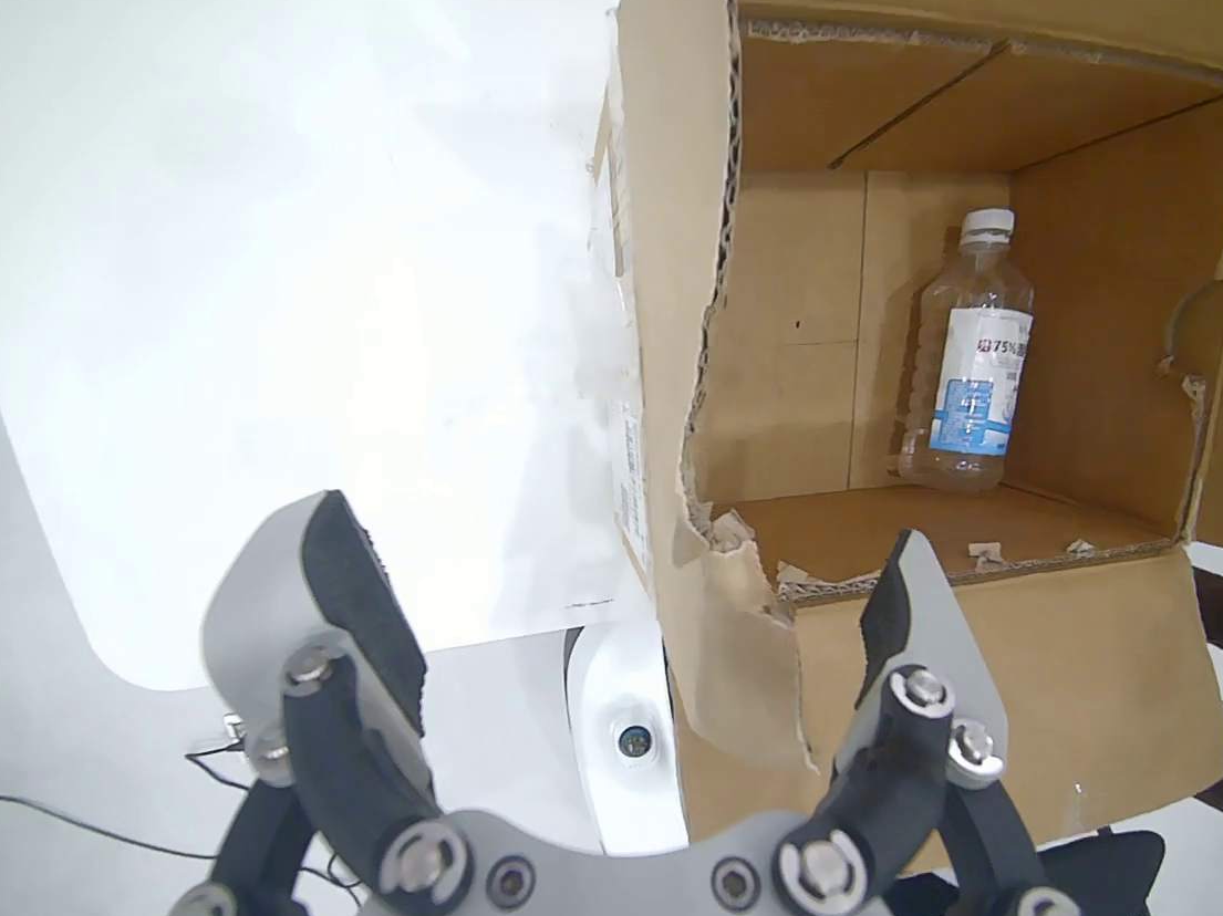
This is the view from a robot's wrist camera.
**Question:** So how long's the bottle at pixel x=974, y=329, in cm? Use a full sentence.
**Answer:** The maximum extent of the bottle at pixel x=974, y=329 is roughly 18.2 centimeters.

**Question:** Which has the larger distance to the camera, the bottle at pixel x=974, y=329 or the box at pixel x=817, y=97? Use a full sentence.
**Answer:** In terms of distance to the camera, between the bottle at pixel x=974, y=329 and the box at pixel x=817, y=97 the larger belongs to the bottle.

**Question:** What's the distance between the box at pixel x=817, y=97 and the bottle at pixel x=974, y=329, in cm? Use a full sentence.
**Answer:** Between the box at pixel x=817, y=97 and the bottle at pixel x=974, y=329, the distance is 17.4 centimeters.

